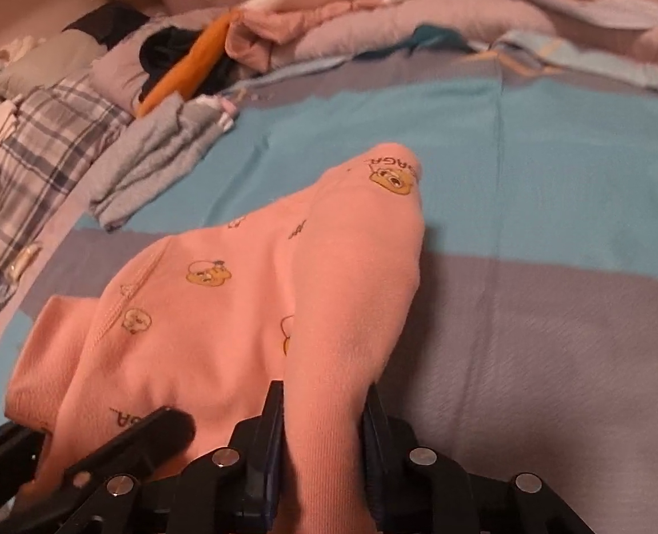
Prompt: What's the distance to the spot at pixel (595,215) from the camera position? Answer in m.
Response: 0.18 m

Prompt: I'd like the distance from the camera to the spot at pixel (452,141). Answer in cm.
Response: 28 cm

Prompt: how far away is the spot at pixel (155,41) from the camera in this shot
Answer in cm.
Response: 58 cm

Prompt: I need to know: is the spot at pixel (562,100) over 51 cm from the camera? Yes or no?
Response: no

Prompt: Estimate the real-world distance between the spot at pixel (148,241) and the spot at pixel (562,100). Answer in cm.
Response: 46 cm

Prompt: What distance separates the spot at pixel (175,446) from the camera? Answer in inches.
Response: 4 in

